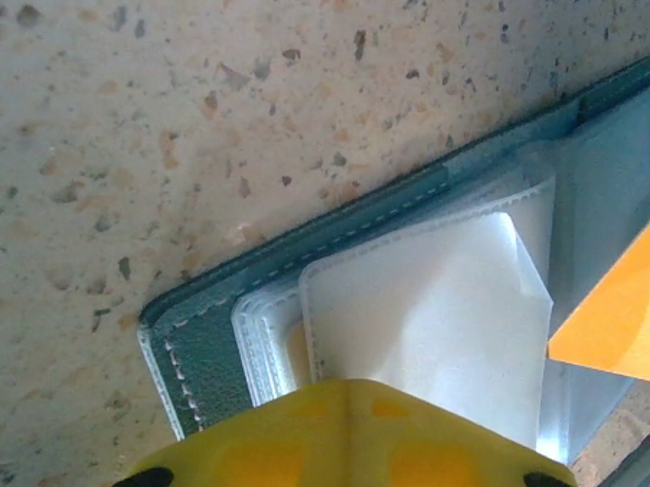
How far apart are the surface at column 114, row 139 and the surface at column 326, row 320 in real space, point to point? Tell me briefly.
roughly 4.1cm

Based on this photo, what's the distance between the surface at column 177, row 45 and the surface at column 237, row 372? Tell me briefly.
~4.8cm

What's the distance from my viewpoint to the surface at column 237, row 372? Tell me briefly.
8.6cm, roughly.

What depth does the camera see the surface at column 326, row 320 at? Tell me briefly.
Close to 8.8cm.

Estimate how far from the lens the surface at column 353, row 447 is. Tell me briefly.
Roughly 7.1cm from the viewpoint.

